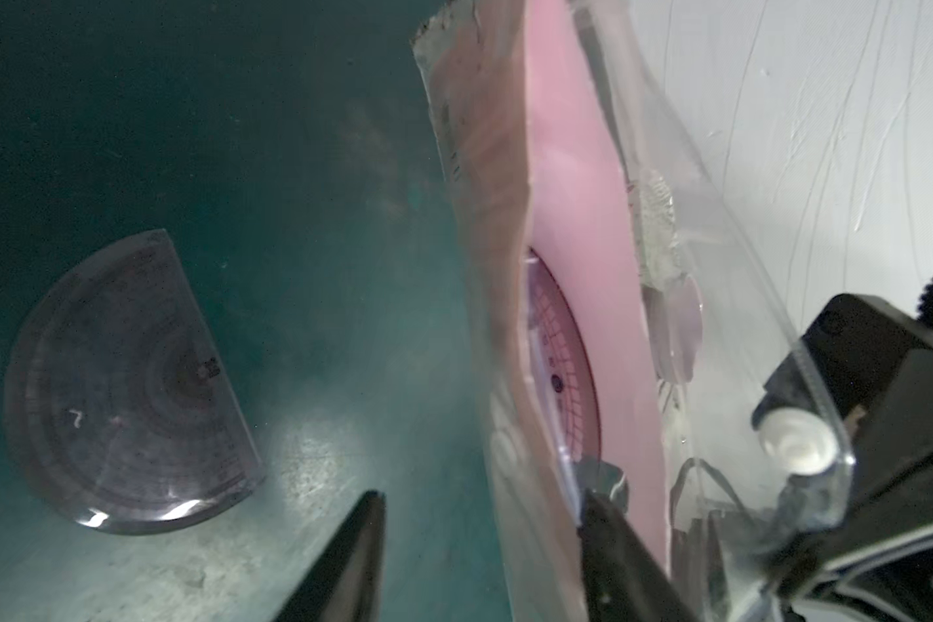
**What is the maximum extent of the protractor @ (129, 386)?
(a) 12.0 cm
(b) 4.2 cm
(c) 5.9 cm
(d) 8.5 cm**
d

